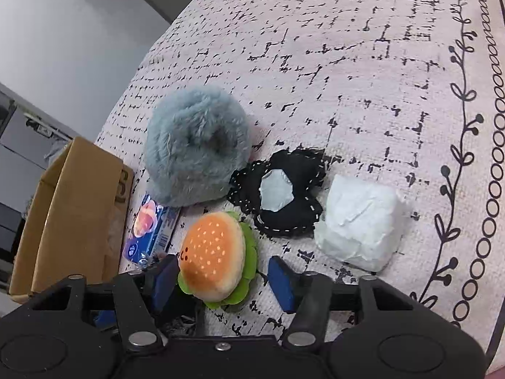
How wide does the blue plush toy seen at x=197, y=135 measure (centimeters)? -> I'd put it at 7.5 centimeters.
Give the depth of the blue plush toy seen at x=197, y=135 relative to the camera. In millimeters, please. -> That's 177 millimeters.
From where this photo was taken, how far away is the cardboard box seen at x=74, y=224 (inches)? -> Its depth is about 10.0 inches.
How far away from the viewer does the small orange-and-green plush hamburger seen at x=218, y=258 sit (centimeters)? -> It's roughly 14.0 centimeters from the lens.
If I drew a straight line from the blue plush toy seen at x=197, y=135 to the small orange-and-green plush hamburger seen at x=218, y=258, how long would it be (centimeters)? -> Approximately 8.3 centimeters.
